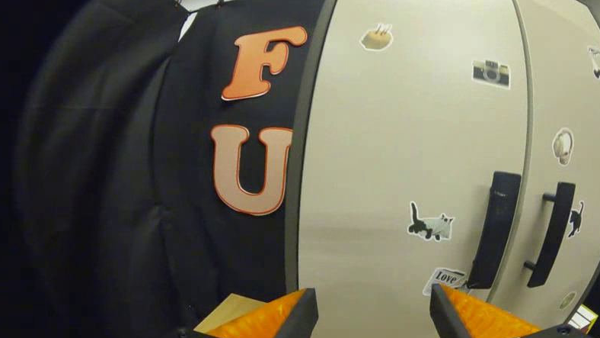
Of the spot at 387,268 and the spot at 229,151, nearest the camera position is the spot at 387,268.
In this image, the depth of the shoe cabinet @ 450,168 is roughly 267 mm.
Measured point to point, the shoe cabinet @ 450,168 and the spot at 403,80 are 146 mm apart.
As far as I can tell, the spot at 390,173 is 289 mm from the camera.
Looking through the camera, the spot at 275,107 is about 770 mm away.
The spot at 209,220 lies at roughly 879 mm from the camera.
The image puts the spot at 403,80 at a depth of 280 mm.
